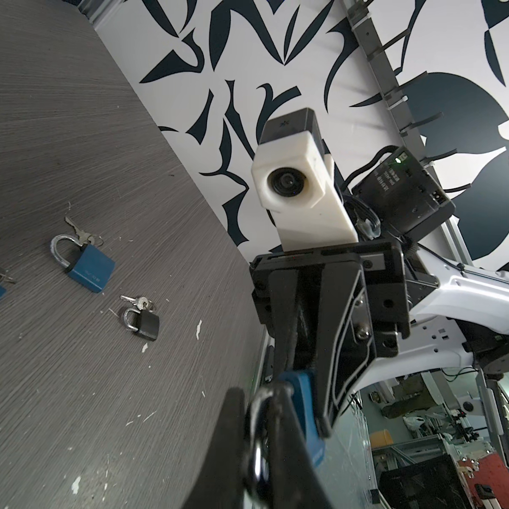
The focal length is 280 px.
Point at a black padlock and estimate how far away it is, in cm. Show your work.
Position in the image: (145, 327)
Edge pixels: (123, 313), (159, 329)
Size in the image = √((159 - 123)² + (329 - 313)²) = 39 px
True size ≈ 4.8 cm
Distance from the camera = focal length × true size / size in the image = 280 × 4.8 / 39 = 34.5 cm
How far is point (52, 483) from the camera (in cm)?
23.2
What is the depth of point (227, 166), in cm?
70.3
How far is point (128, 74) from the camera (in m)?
0.661
